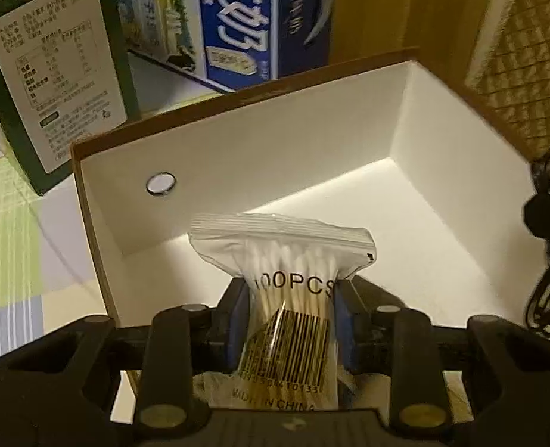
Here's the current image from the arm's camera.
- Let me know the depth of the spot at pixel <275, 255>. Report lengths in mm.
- It's 152mm away.
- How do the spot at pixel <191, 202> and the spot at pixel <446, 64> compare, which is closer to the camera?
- It's the spot at pixel <191, 202>.
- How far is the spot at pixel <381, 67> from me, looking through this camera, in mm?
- 294mm from the camera.
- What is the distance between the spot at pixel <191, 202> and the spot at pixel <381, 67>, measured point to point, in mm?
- Roughly 165mm.
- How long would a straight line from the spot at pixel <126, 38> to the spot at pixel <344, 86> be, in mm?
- About 309mm.
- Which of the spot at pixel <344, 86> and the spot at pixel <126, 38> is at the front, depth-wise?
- The spot at pixel <344, 86>, it seems.
